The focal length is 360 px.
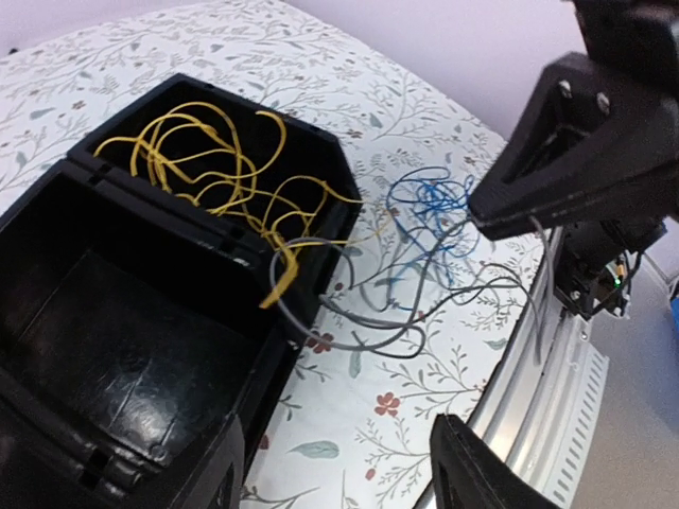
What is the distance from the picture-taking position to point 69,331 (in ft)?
0.604

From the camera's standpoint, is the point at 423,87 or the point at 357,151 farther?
the point at 423,87

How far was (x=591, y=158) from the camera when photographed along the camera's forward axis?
0.091 metres

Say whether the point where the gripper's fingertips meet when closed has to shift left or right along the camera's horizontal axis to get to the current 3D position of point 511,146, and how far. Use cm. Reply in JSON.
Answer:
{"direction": "right", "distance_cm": 6.6}

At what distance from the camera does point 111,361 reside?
18.5 centimetres

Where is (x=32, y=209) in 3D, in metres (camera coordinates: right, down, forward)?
(-0.167, -0.022, 0.149)

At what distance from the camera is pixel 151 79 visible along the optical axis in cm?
35.8

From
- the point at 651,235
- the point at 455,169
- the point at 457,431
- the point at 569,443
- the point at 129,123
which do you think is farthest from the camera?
the point at 455,169

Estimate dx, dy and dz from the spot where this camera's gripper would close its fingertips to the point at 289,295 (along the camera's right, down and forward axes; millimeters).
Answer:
(-26, -27, 98)

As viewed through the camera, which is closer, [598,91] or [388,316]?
[598,91]

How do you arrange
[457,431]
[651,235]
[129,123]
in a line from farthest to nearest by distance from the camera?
[651,235] → [129,123] → [457,431]

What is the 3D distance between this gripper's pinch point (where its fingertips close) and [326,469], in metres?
0.127

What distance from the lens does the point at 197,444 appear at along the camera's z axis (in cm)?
7.2

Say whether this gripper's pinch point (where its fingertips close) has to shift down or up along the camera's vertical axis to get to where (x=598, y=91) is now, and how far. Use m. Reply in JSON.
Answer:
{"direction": "up", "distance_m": 0.107}

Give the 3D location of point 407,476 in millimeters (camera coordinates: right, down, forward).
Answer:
(46, 147, 200)

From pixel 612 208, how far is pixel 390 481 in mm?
197

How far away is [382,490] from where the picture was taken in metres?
0.191

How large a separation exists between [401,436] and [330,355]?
0.242 feet

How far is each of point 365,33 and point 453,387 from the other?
665 millimetres

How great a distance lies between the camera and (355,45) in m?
0.576

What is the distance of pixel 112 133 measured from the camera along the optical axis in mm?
194

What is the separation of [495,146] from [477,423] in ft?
1.356

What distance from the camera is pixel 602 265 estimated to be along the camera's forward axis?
36.0 cm

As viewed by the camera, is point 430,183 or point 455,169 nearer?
point 430,183

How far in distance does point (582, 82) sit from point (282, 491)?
9.74 inches

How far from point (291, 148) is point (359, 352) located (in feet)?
0.507

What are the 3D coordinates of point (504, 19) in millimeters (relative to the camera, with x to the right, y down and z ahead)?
(277, -378, 469)
